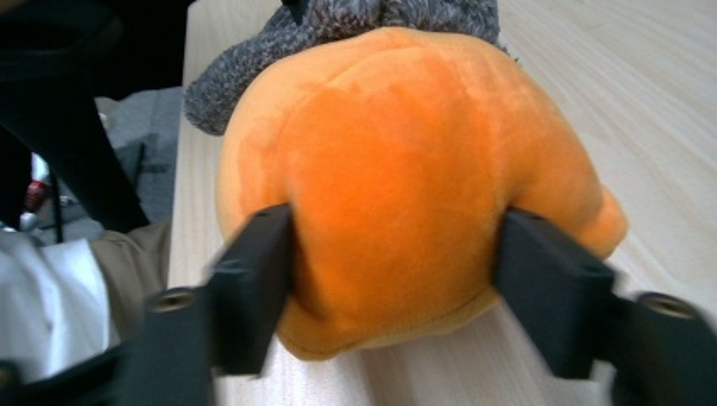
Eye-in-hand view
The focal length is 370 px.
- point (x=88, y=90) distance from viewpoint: 0.36 meters
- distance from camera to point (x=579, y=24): 0.29 meters
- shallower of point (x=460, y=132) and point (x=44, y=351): Point (x=460, y=132)
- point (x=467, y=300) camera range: 0.10 meters
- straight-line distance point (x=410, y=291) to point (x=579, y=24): 0.30 meters
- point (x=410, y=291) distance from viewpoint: 0.09 meters
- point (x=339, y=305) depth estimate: 0.09 meters
